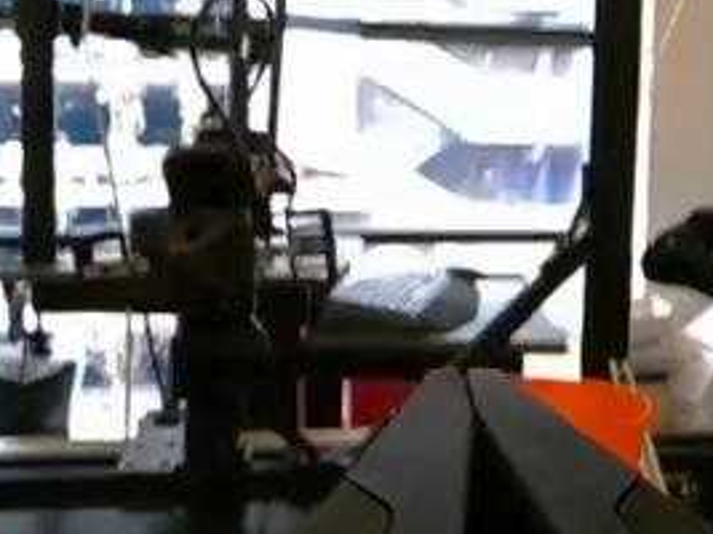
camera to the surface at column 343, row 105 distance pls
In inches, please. approx. 132.7 in
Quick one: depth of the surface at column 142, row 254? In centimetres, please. approx. 61.7 cm
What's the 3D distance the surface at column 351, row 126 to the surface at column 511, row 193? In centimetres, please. approx. 71.0 cm
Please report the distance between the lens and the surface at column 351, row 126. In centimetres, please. approx. 338.8 cm
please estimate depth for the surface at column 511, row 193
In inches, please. approx. 138.7 in
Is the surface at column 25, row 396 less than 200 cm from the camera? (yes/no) no
